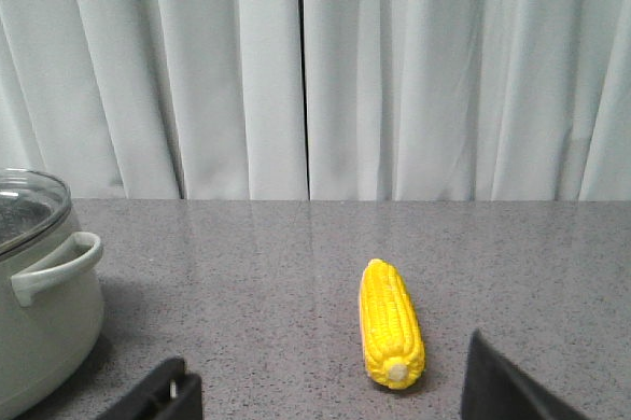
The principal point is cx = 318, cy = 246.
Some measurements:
Can you work out the 3D position of the corn relative to the camera? Please use x forward, y right, z up and give the numbers in cm.
(41.2, 5.6, -6.6)
